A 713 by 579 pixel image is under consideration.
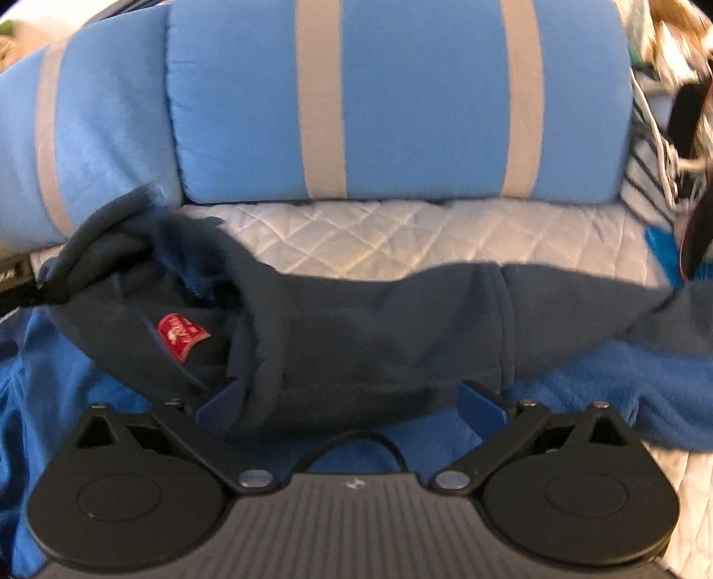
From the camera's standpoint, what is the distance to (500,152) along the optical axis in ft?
1.07

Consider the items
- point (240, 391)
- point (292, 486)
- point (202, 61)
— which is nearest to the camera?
point (292, 486)

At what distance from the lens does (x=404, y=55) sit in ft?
0.89

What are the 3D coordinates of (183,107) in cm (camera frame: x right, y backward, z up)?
(-19.6, -30.2, 20.9)

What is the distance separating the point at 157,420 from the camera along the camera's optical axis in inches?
2.83

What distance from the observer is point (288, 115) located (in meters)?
0.31

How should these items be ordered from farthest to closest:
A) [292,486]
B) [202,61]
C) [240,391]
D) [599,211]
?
[599,211]
[202,61]
[240,391]
[292,486]

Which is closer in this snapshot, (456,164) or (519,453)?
(519,453)

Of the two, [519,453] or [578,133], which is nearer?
[519,453]

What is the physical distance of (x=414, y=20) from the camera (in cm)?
24.7

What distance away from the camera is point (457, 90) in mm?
291

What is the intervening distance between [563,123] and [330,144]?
0.867ft

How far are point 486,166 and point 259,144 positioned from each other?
25.1 centimetres

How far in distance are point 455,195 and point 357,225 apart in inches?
4.86

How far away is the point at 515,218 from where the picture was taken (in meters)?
0.33

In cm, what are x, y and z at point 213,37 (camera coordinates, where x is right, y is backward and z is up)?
(-15.1, -25.6, 27.1)

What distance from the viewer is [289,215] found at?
36.4cm

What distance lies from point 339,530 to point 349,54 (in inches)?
14.15

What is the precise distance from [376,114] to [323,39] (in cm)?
9.9

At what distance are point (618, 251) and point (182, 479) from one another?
407 mm

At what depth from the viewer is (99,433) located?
6.5 centimetres

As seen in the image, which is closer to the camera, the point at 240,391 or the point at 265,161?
the point at 240,391

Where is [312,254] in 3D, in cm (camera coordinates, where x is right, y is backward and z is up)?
(-4.1, -31.0, 3.3)
